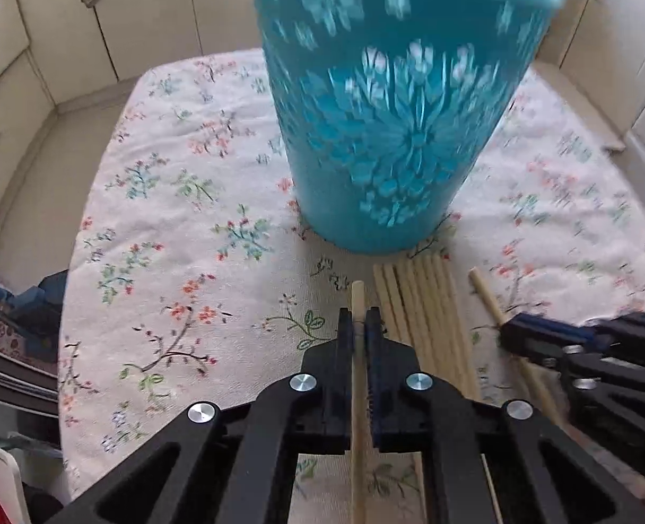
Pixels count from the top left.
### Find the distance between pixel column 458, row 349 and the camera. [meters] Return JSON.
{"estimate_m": 0.162}

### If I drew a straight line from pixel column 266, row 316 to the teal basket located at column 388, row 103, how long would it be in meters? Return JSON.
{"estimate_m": 0.126}

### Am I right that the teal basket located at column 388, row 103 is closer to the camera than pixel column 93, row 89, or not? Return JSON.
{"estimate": true}

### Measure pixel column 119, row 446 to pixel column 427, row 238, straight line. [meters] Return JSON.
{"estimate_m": 0.225}

